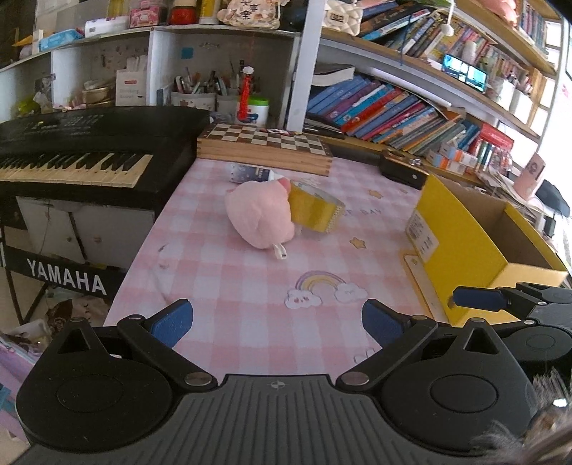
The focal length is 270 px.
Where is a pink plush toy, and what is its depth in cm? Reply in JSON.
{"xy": [257, 207], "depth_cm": 29.5}
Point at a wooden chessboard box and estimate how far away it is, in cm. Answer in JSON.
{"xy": [227, 142], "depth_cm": 50.6}
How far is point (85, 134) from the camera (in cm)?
47.5
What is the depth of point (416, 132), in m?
0.697
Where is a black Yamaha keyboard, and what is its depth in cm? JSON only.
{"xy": [118, 155], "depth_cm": 45.5}
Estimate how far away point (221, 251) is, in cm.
32.3
